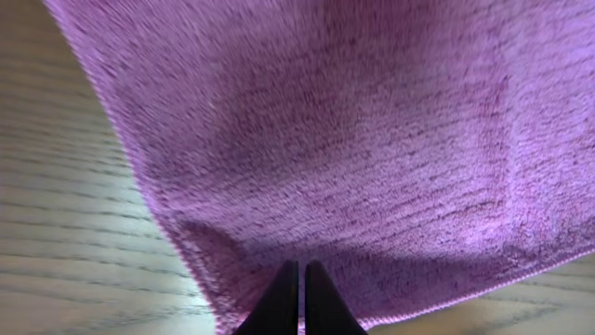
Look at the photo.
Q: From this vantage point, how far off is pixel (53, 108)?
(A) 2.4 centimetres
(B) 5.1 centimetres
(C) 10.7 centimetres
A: (C)
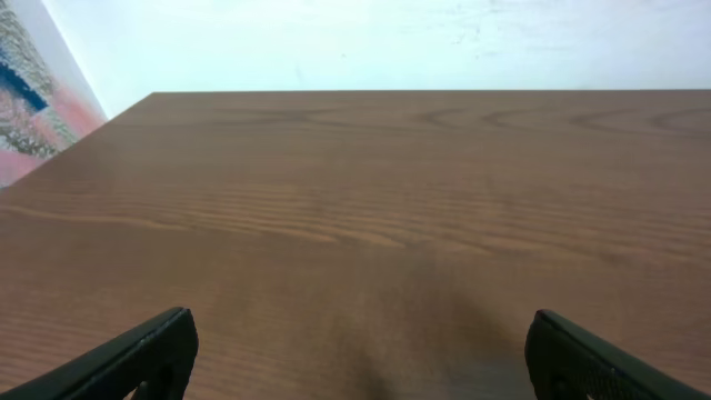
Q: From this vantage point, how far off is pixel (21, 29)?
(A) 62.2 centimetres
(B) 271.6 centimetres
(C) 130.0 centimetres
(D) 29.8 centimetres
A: (A)
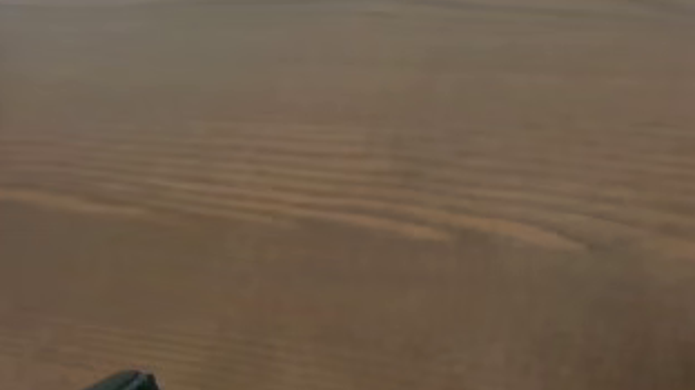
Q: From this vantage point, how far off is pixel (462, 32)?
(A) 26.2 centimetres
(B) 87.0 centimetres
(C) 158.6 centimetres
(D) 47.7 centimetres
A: (D)
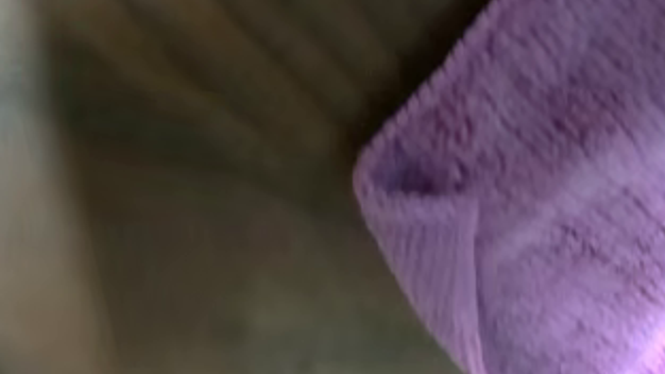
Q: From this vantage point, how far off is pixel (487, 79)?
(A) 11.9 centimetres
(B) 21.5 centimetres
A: (A)
